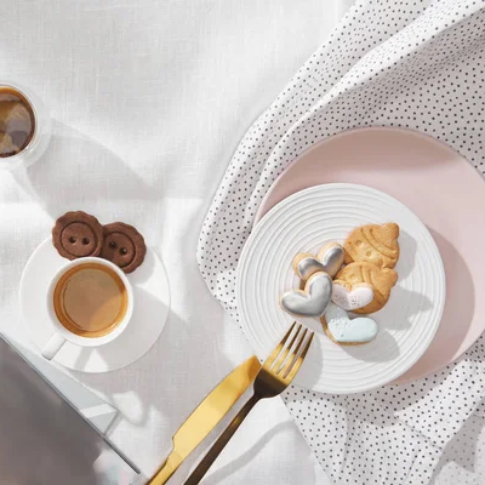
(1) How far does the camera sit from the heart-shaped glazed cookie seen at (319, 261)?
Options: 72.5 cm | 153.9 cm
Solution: 72.5 cm
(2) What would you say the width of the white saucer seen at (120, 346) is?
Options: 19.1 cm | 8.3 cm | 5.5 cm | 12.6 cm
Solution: 12.6 cm
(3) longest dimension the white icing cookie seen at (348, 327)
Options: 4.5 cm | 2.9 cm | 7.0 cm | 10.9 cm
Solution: 4.5 cm
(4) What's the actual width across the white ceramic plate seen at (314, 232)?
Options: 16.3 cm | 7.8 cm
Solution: 16.3 cm
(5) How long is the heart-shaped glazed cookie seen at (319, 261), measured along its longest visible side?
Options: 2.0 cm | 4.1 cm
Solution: 4.1 cm
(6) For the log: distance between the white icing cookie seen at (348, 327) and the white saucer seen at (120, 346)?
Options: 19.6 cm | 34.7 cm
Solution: 19.6 cm
